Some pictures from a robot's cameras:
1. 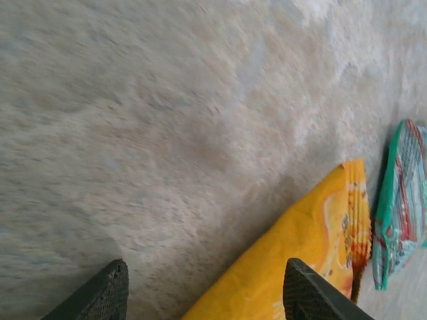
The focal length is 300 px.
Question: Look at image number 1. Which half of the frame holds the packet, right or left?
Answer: Right.

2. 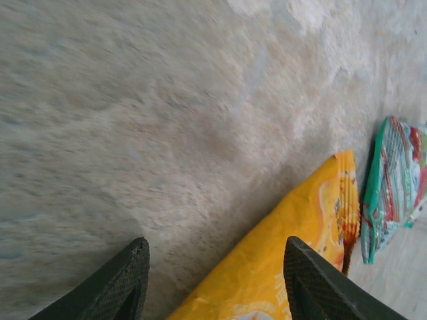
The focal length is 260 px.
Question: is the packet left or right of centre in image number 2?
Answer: Right.

